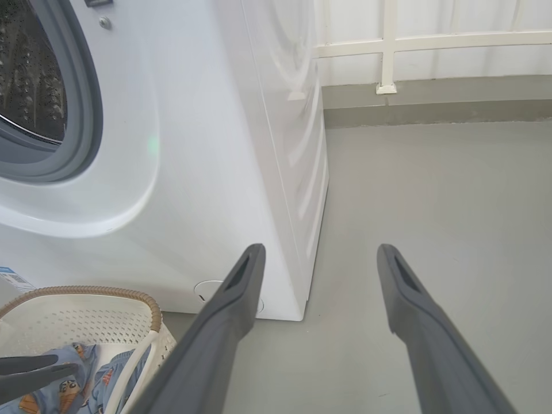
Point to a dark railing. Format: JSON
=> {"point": null}
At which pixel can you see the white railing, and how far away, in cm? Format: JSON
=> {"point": [386, 45], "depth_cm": 81.4}
